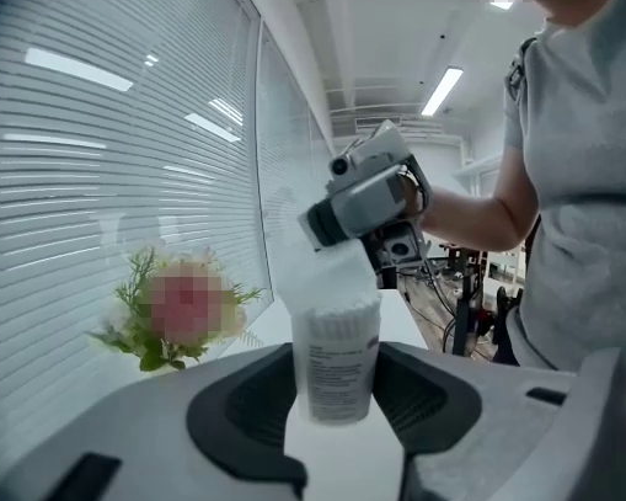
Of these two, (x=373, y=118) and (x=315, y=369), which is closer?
(x=315, y=369)

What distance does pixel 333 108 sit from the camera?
3.09 metres

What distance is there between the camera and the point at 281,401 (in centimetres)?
7.5

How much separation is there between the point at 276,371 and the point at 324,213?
78 millimetres

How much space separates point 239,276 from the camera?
0.66 m

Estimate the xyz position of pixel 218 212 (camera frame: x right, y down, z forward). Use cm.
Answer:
(-30.6, -12.3, 57.2)

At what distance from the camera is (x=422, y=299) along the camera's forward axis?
2645 mm

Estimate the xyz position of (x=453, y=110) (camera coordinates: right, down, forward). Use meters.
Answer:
(2.545, -2.707, 2.444)

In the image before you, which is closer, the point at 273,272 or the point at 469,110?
the point at 273,272

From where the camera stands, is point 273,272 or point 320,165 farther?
point 320,165

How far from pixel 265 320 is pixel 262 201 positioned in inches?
20.28

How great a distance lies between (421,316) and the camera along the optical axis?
2183 mm

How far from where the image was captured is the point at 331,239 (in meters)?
0.10

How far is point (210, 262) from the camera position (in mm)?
197

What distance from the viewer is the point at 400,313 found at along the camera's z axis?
645mm

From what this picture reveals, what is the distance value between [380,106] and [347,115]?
0.65 m

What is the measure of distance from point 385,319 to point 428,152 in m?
4.18

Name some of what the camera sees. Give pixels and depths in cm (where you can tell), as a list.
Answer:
- cotton swab container [337,368]: 7.3 cm
- translucent white lid [326,273]
